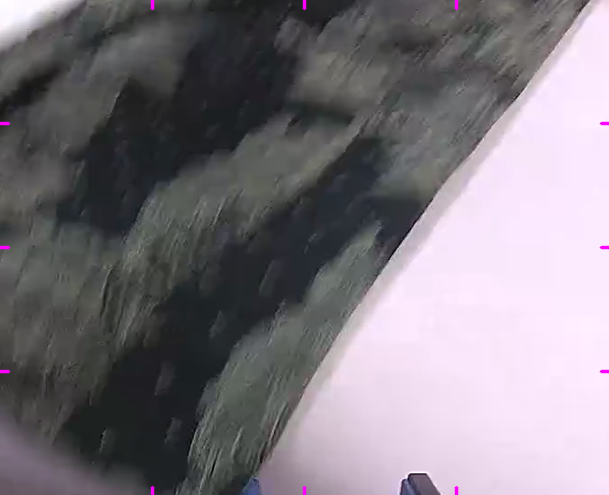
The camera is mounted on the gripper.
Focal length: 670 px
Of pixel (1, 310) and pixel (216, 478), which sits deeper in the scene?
Pixel (1, 310)
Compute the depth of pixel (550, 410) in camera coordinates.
About 0.217 m
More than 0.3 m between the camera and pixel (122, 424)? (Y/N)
N
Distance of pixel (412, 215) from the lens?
About 0.290 m
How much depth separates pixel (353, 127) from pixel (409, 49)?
About 0.068 m
